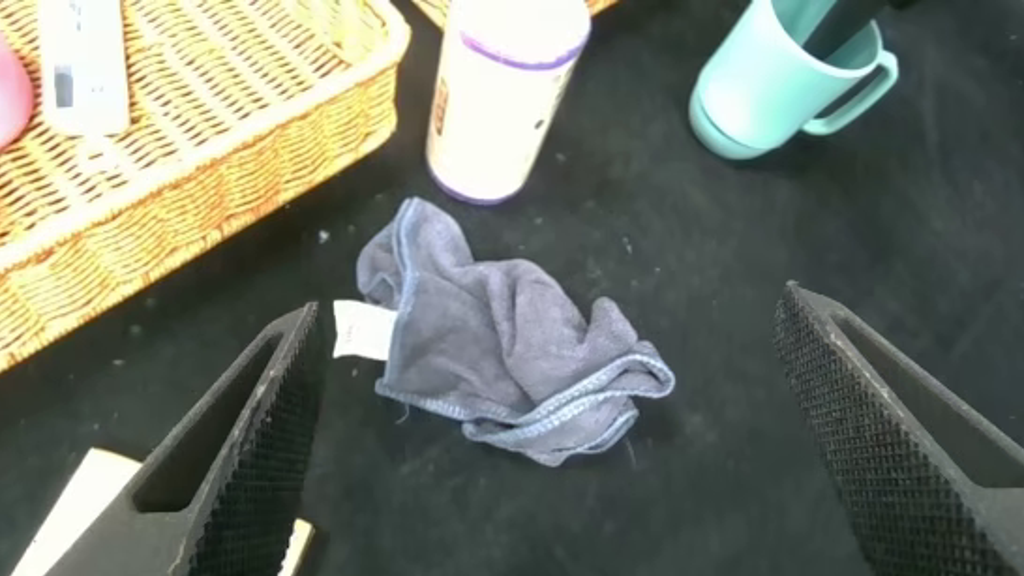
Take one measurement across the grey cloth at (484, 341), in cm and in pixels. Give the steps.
True size ~ 15.5 cm
Endpoints: (357, 272), (633, 421)
Size in the image = sqrt((633 - 357)**2 + (421 - 272)**2) = 314 px
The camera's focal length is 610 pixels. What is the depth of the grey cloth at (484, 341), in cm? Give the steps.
Distance = focal length * true size / size in the image = 610 * 15.5 / 314 = 30.1 cm
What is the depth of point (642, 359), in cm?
26.7
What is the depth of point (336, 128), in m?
0.315
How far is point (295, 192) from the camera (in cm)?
32.9
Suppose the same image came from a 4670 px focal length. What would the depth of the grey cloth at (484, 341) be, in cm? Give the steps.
Distance = focal length * true size / size in the image = 4670 * 15.5 / 314 = 230.5 cm
